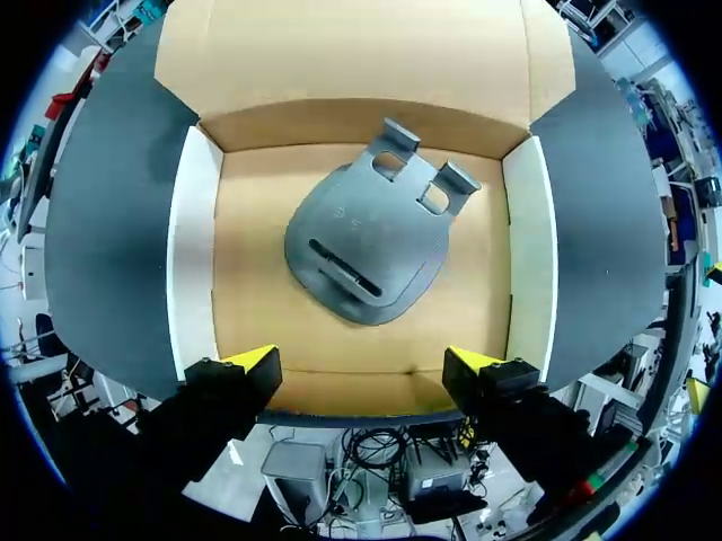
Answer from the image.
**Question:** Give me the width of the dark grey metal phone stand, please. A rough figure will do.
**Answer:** approx. 81 mm

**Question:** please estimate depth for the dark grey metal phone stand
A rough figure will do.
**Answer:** approx. 110 mm

